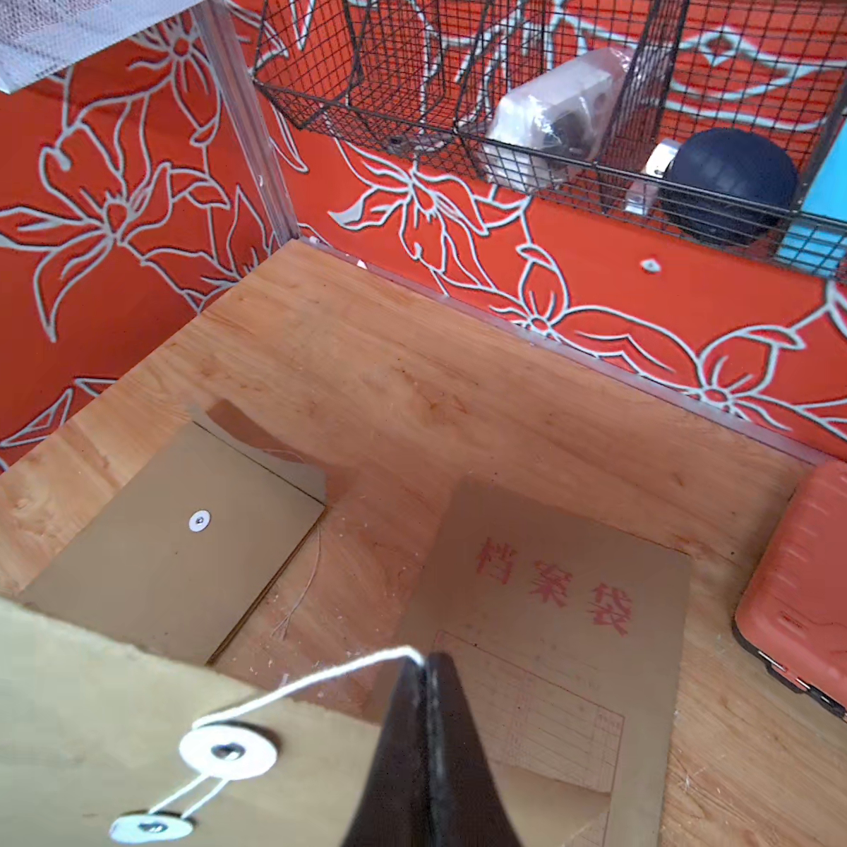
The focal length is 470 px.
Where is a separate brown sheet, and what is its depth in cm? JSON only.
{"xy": [551, 601], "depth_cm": 45.8}
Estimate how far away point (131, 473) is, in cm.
59.4
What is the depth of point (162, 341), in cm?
78.4
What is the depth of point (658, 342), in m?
0.576
